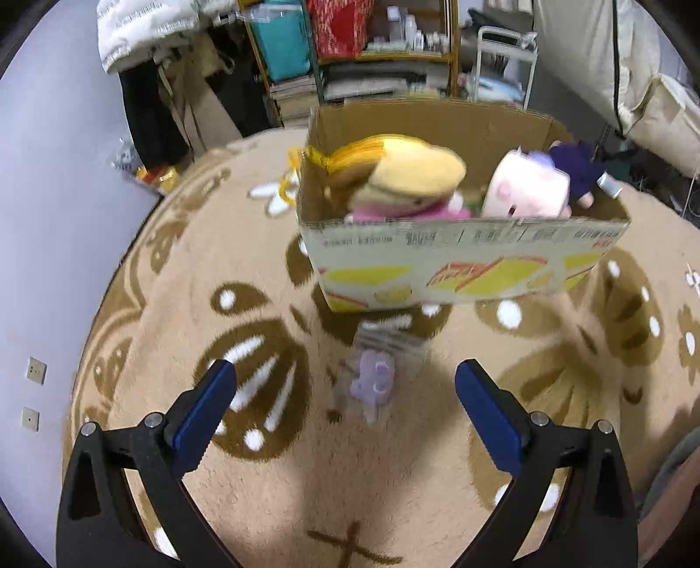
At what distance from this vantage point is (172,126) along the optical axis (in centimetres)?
70.3

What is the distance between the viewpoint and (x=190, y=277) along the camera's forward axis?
262mm

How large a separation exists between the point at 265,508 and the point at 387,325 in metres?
0.187

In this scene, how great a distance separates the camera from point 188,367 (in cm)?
21.5

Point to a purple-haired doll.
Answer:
(575,168)

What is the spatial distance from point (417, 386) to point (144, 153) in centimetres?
110.1

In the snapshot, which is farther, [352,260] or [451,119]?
[451,119]

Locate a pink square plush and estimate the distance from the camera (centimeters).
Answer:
[527,188], 13.4 centimeters

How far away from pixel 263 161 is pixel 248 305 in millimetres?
246

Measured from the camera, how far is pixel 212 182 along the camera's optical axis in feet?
1.219

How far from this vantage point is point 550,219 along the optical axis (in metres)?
0.118

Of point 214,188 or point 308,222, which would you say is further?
point 214,188

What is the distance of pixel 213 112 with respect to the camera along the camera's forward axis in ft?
2.508

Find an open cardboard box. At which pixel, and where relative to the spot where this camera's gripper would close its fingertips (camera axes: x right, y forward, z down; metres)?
[460,258], offset (0.069, 0.022, -0.051)

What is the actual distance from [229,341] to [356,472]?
0.504 feet

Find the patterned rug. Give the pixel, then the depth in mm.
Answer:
(306, 481), 165 mm

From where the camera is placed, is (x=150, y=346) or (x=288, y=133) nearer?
(x=150, y=346)

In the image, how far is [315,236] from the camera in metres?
0.133

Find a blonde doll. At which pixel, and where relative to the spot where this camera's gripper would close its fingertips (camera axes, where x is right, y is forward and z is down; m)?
[403, 179], offset (0.034, 0.017, -0.097)

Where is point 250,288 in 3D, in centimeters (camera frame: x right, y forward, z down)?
(-9.1, 24.4, 0.3)

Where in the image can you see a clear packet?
[374, 378]

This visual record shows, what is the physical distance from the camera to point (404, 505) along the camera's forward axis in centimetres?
14.7

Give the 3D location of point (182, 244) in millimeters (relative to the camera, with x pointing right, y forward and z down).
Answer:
(-206, 292, -52)
